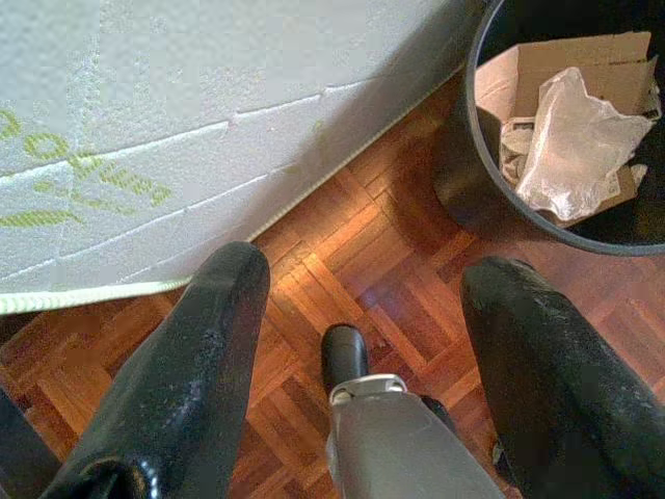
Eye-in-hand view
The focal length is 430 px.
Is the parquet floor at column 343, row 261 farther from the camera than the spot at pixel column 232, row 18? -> yes
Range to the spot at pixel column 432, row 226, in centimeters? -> 65 cm
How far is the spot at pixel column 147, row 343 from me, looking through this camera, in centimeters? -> 7 cm
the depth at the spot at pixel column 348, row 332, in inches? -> 25 in
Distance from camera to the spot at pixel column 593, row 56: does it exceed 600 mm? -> no
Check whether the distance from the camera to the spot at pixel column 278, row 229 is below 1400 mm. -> yes
